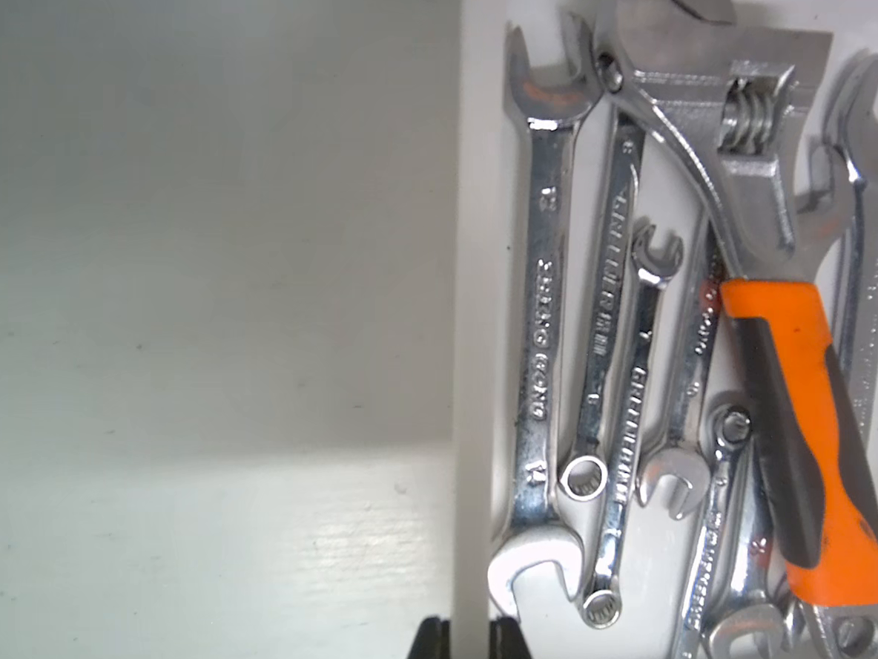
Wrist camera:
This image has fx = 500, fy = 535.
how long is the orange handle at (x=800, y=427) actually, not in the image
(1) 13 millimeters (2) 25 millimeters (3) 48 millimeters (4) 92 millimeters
(4)
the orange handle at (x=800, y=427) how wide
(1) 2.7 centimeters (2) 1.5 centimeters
(1)
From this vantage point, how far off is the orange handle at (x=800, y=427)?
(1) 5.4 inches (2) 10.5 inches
(1)
